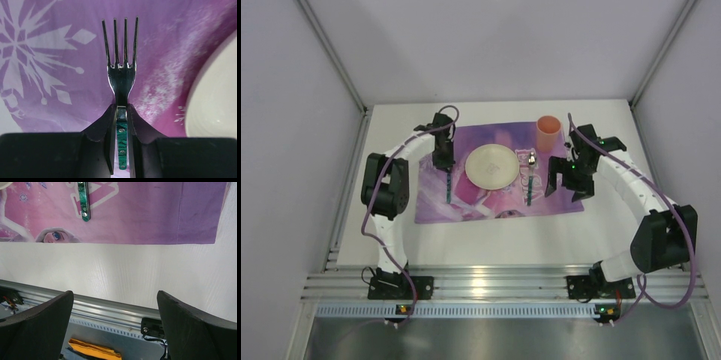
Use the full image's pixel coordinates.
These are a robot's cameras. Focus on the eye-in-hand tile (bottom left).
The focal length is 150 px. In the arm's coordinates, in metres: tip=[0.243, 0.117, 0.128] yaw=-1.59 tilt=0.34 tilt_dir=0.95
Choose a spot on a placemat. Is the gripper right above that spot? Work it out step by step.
Placemat: at (155, 211)
Going straight down, the gripper lands at: (135, 243)
Gap right in the picture: about 0.024 m
Gap up in the picture: about 0.051 m
Picture right, in the arm's axes = (cos(yaw), sin(yaw)) = (cos(-1.59), sin(-1.59)) = (-0.019, -1.000)
Picture up, in the arm's axes = (-sin(yaw), cos(yaw)) = (1.000, -0.019)
Move = gap right * picture right + gap up * picture up = 0.024 * (-0.019, -1.000) + 0.051 * (1.000, -0.019) = (0.051, -0.025) m
Goal = tip + move = (0.243, 0.117) + (0.051, -0.025) = (0.294, 0.092) m
Length of the move = sqrt(0.051^2 + (-0.025)^2) = 0.057 m
Lined up (within 0.02 m)? 0.057 >= 0.02, so no
